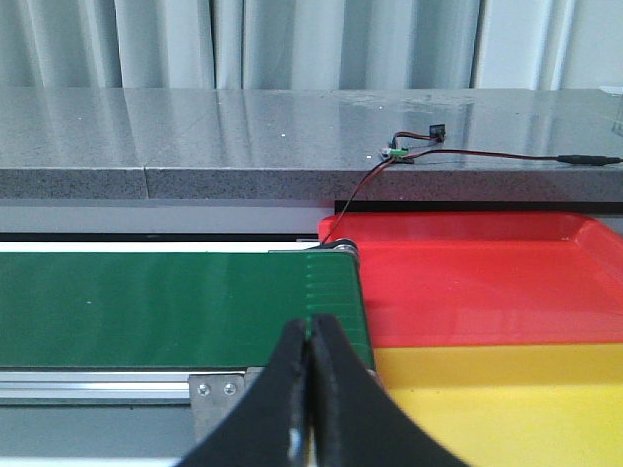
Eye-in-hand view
**Question:** How much distance separates the camera from the surface at (x=524, y=38)?
**Answer:** 108.5 centimeters

**Question:** Tell me: the surface at (x=156, y=33) or the surface at (x=524, y=397), which is nearer the camera?
**Answer:** The surface at (x=524, y=397)

**Question:** depth of the surface at (x=344, y=316)
**Answer:** 34.0 centimeters

**Question:** distance from camera to the surface at (x=585, y=171)?
**Answer:** 55.3 centimeters

**Question:** Compute the depth difference, the surface at (x=163, y=286) minus the surface at (x=225, y=443).
**Answer:** 30.9 centimeters

